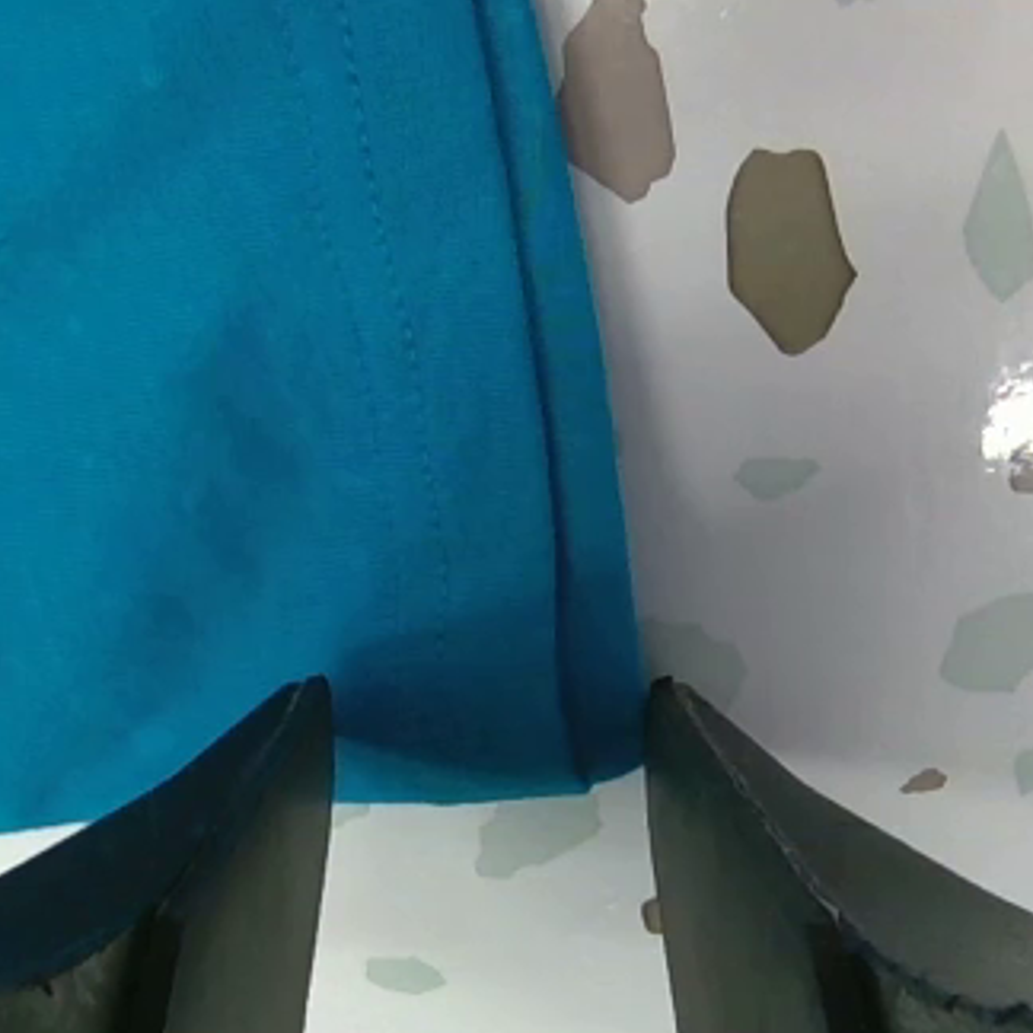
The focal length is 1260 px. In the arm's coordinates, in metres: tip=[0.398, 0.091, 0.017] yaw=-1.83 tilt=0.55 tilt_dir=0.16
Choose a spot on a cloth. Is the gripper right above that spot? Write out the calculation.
Cloth: pixel (20, 304)
Going straight down, the gripper lands at: (487, 711)
Gap right in the picture ~ -0.054 m
Gap up in the picture ~ 0.047 m
Picture right, in the arm's axes = (cos(yaw), sin(yaw)) = (cos(-1.83), sin(-1.83)) = (-0.256, -0.967)
Picture up, in the arm's axes = (-sin(yaw), cos(yaw)) = (0.967, -0.256)
Move = gap right * picture right + gap up * picture up = -0.054 * (-0.256, -0.967) + 0.047 * (0.967, -0.256) = (0.059, 0.040) m
Goal = tip + move = (0.398, 0.091) + (0.059, 0.040) = (0.457, 0.131) m
Distance to move = sqrt(0.059**2 + 0.040**2) = 0.071 m
Lined up (within 0.02 m)? 0.071 >= 0.02, so no
